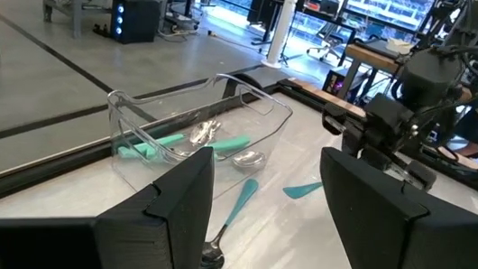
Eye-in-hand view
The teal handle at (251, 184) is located 0.37 meters from the end effector's fingertips.
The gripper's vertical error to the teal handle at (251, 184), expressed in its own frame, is 0.21 meters down.
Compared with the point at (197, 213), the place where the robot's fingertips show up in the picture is higher.
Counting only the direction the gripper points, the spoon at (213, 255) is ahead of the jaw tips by 0.15 meters.
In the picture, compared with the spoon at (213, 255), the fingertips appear higher.
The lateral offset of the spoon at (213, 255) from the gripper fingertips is 0.04 meters left.
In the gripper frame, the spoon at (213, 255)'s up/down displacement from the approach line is 0.21 meters down.
